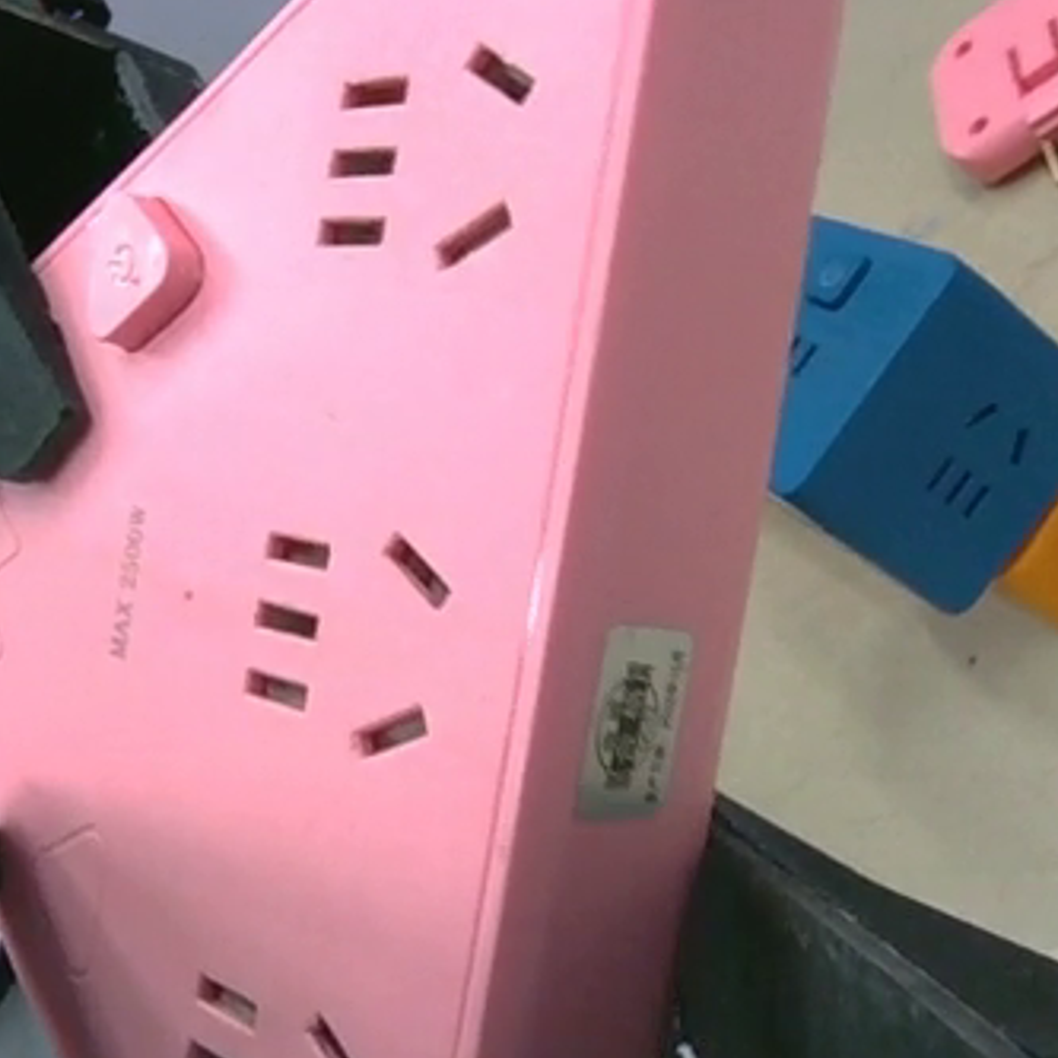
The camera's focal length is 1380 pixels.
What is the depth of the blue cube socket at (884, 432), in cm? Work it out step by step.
Actual span ≈ 5.8 cm
Edge pixels: (818, 526), (990, 285)
Span in pixels = √((990 − 818)² + (526 − 285)²) = 296 px
Depth = focal length × actual span / span in pixels = 1380 × 5.8 / 296 = 27.0 cm
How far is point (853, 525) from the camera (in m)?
0.288
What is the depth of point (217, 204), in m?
0.126
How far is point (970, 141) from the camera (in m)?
0.392
